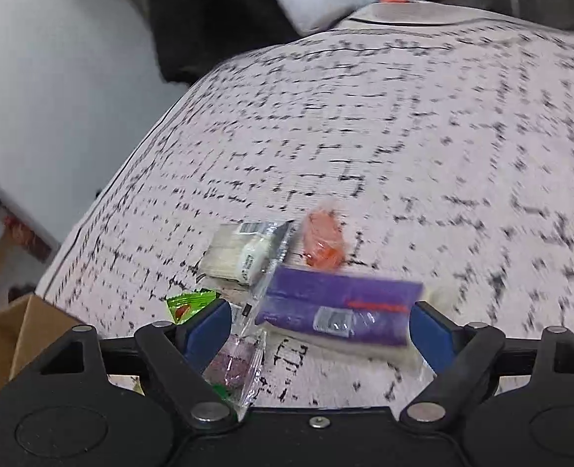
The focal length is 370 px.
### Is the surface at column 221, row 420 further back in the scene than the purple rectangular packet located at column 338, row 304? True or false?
False.

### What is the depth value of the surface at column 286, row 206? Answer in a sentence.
The distance between the camera and the surface at column 286, row 206 comes out to 0.329 m.

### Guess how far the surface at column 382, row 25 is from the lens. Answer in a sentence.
The range from the camera to the surface at column 382, row 25 is 0.416 m.

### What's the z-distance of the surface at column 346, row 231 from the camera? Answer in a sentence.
The surface at column 346, row 231 sits 0.275 m from the camera.

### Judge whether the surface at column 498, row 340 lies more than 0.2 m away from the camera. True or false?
False.

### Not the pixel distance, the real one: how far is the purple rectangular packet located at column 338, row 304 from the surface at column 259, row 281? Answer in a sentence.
In the real scene, the purple rectangular packet located at column 338, row 304 and the surface at column 259, row 281 are separated by 0.086 m, point to point.

